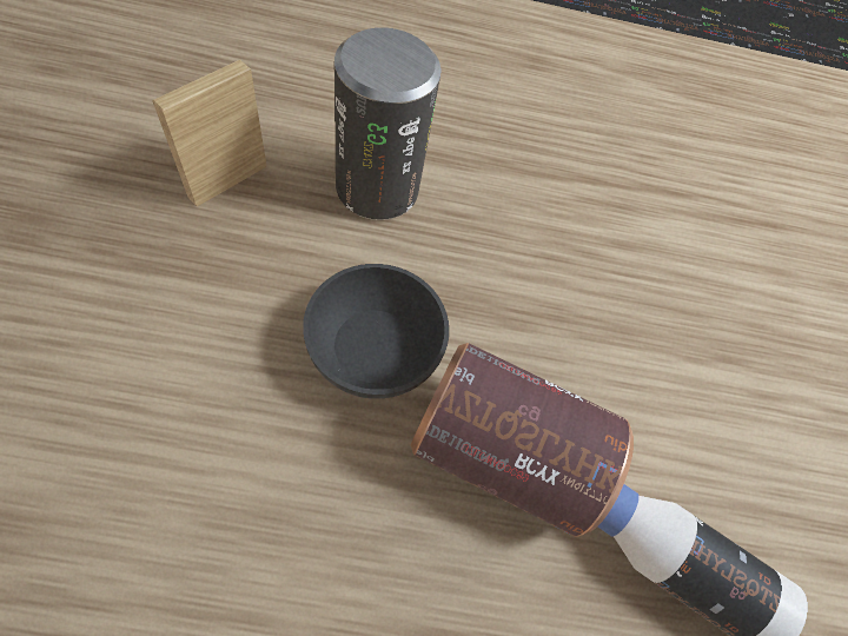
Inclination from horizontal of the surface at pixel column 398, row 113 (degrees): 90
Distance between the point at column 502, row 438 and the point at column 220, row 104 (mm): 278
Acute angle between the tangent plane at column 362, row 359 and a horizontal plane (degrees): 0
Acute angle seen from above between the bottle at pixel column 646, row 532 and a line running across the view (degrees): 34
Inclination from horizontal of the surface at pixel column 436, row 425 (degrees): 44
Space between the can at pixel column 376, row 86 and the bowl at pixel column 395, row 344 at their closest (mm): 59
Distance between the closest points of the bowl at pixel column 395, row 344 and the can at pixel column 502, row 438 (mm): 6
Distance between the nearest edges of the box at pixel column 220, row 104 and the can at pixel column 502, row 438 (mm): 219
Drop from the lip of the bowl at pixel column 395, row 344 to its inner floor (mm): 31
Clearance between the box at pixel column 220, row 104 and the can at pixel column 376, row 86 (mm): 56
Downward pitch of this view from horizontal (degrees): 62
